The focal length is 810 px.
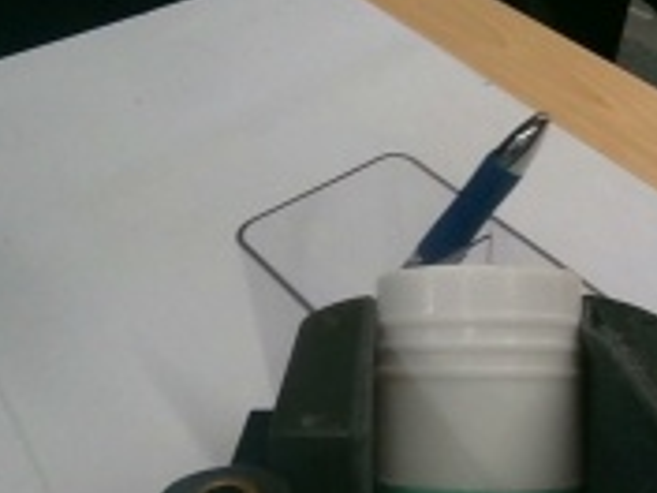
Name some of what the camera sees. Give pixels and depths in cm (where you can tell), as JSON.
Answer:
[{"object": "clear plastic organizer", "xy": [337, 240]}, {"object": "blue pen", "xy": [475, 196], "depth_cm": 21.7}]

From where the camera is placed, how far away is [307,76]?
48.0cm

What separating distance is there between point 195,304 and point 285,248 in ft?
0.405

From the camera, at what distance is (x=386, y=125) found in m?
0.441

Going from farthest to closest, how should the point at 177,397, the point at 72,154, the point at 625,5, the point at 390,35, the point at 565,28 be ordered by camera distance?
the point at 565,28
the point at 625,5
the point at 390,35
the point at 72,154
the point at 177,397

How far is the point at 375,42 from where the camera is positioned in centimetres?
50.4

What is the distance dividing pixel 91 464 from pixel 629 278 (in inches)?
9.05

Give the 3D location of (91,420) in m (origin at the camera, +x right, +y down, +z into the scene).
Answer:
(-0.089, 0.066, 0.310)

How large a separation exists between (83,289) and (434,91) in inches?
8.68

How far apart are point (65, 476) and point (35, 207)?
0.159m

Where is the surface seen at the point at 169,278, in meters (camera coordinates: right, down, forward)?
(-0.068, 0.015, 0.364)

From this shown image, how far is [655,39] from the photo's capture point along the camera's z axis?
1714 mm

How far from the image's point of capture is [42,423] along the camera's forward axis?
311mm

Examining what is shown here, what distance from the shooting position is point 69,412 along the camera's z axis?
1.030 feet

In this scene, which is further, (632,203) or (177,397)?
(632,203)

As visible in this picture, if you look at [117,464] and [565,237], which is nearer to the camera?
[117,464]

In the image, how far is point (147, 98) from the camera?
471mm

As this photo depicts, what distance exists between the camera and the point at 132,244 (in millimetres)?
383
